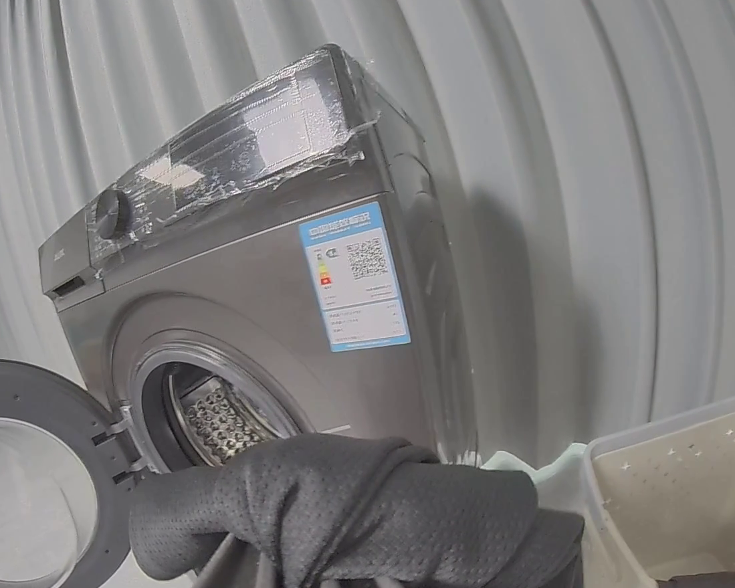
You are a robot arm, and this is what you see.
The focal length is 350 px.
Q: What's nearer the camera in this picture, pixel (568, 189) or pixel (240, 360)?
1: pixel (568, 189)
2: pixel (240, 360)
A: 2
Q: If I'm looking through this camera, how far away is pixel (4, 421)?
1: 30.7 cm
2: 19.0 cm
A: 1
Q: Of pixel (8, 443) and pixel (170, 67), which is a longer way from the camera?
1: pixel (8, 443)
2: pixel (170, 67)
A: 2
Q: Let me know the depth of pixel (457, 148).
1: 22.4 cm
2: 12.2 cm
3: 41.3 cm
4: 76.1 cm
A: 4
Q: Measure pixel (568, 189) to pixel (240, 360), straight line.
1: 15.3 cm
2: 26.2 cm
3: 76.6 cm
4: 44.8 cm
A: 3
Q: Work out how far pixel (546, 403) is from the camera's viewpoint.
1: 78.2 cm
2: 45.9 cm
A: 1
